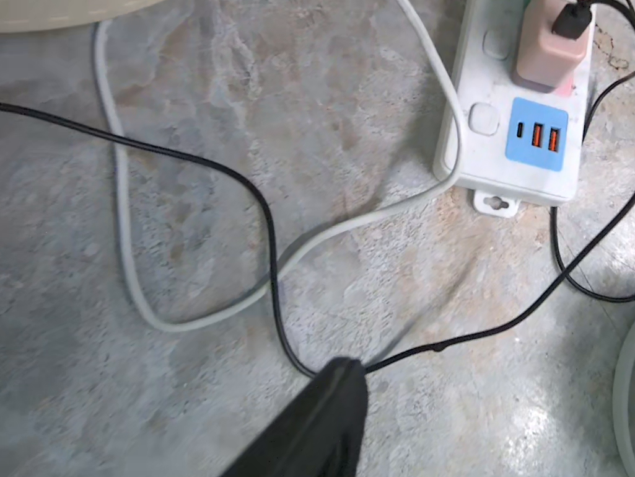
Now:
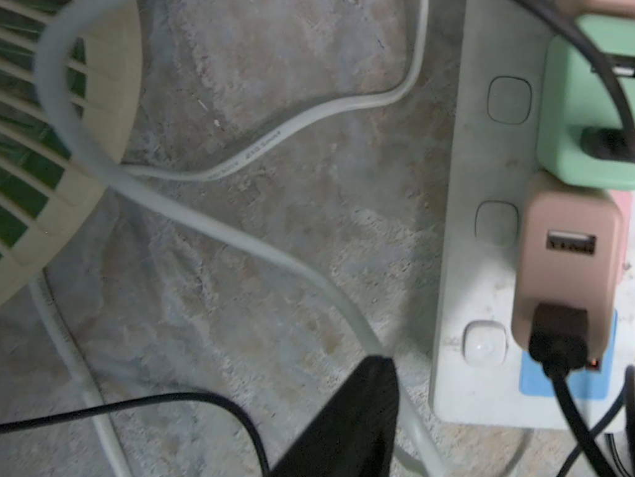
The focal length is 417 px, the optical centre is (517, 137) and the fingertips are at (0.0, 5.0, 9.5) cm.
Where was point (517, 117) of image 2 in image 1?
out of view
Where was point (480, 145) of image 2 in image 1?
out of view
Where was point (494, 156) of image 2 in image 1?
[497, 3]
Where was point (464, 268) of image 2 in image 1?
[475, 67]
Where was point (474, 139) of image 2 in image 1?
out of view
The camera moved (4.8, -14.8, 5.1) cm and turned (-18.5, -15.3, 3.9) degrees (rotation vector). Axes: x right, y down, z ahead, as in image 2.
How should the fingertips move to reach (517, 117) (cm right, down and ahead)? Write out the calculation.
Match in image 1: out of view, so can't triangulate
Depth ≈ 14.5 cm
Right of the camera = (x - centre x) × depth / focal length = (517 - 517) × 14.5 / 417 = 0.0 cm
Down from the camera = (y - centre y) × depth / focal length = (117 - 137) × 14.5 / 417 = -0.7 cm
Offset = (right, down, depth) - fingertips = (0.0, -0.7, 14.5) - (0.0, 5.0, 9.5) = (0.0, -5.7, 5.0) cm
Is that point where the fingertips would close? no
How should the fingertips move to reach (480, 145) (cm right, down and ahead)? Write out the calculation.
Match in image 1: out of view, so can't triangulate
Depth ≈ 14.5 cm
Right of the camera = (x - centre x) × depth / focal length = (480 - 517) × 14.5 / 417 = -1.3 cm
Down from the camera = (y - centre y) × depth / focal length = (145 - 137) × 14.5 / 417 = 0.3 cm
Offset = (right, down, depth) - fingertips = (-1.3, 0.3, 14.5) - (0.0, 5.0, 9.5) = (-1.3, -4.7, 5.0) cm
Is that point where the fingertips would close? no
